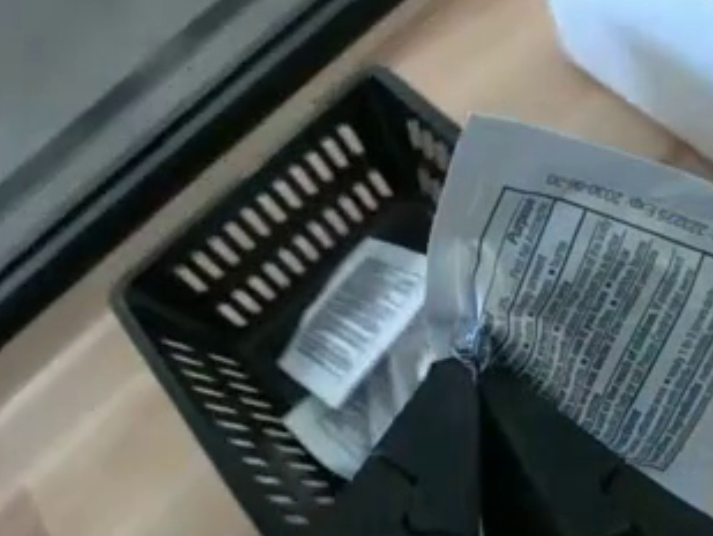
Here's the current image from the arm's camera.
Query: What depth would a depth sensor at the camera report for the black bin at (275, 317), in inches? No need to be exact. Digits only.
Result: 11
Query: How far is the spot at pixel (93, 280) from where the picture was taken, in inches? No need to be exact. Digits only.
Result: 12
Query: Tell me if the spot at pixel (215, 417) is nearer to the camera than 6 in. True or false?
Result: false
Query: The spot at pixel (178, 209) vs the spot at pixel (236, 428): how much deeper into the scene is the first, in inches? No need to be exact. Digits only.
Result: 4
